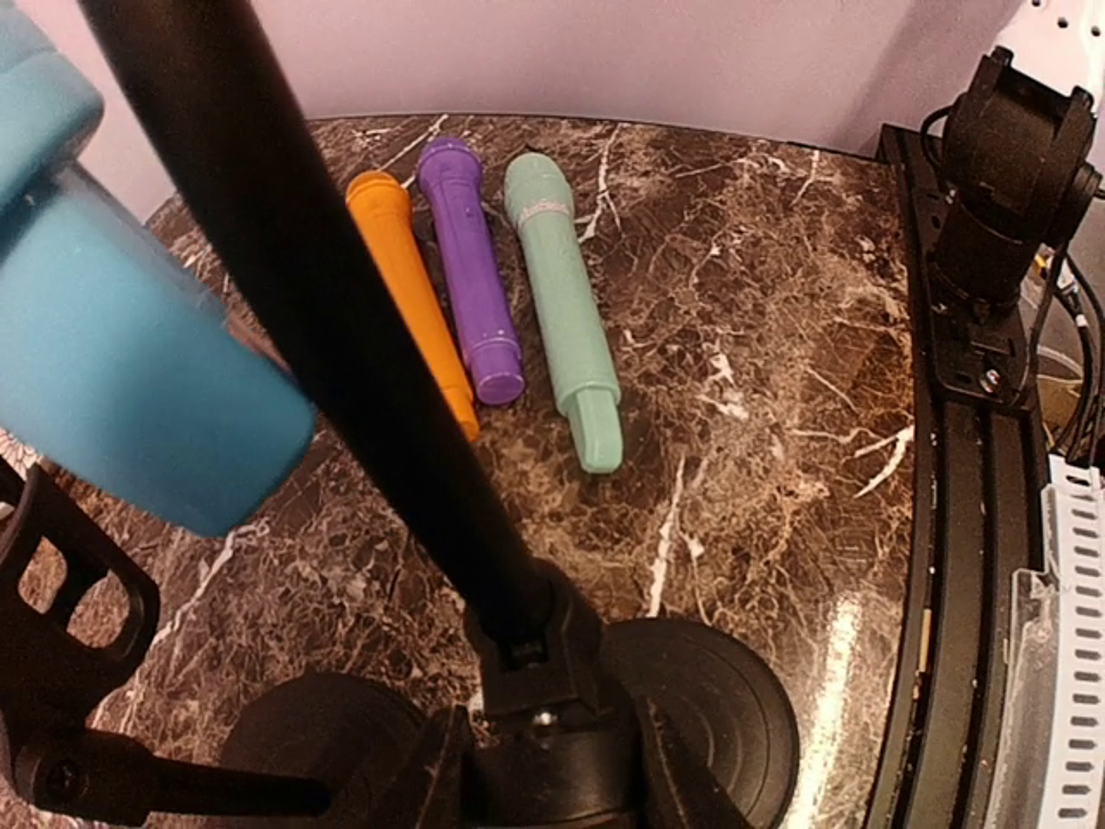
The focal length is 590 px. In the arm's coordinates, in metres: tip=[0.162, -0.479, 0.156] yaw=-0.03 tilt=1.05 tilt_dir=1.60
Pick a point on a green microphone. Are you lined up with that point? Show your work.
Green microphone: pixel (536, 189)
Where the gripper would land if lowered vertically: (551, 731)
Offset right in the image ~ -0.013 m
Offset up in the image ~ 0.315 m
Image right, in the arm's axes = (cos(yaw), sin(yaw)) = (cos(-0.03), sin(-0.03)) = (1.000, -0.030)
Image up, in the arm's axes = (-sin(yaw), cos(yaw)) = (0.030, 1.000)
Move = offset right * image right + offset up * image up = -0.013 * (1.000, -0.030) + 0.315 * (0.030, 1.000) = (-0.004, 0.315) m
Target = tip + move = (0.162, -0.479) + (-0.004, 0.315) = (0.158, -0.164) m
Distance to move = sqrt((-0.004)**2 + 0.315**2) = 0.315 m
Lined up (within 0.02 m)? 0.315 >= 0.02, so no
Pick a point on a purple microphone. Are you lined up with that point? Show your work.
Purple microphone: pixel (451, 173)
Where the gripper would land if lowered vertically: (551, 731)
Offset right in the image ~ -0.073 m
Offset up in the image ~ 0.351 m
Image right, in the arm's axes = (cos(yaw), sin(yaw)) = (cos(-0.03), sin(-0.03)) = (1.000, -0.030)
Image up, in the arm's axes = (-sin(yaw), cos(yaw)) = (0.030, 1.000)
Move = offset right * image right + offset up * image up = -0.073 * (1.000, -0.030) + 0.351 * (0.030, 1.000) = (-0.062, 0.353) m
Target = tip + move = (0.162, -0.479) + (-0.062, 0.353) = (0.100, -0.126) m
Distance to move = sqrt((-0.062)**2 + 0.353**2) = 0.358 m
Lined up (within 0.02 m)? 0.358 >= 0.02, so no
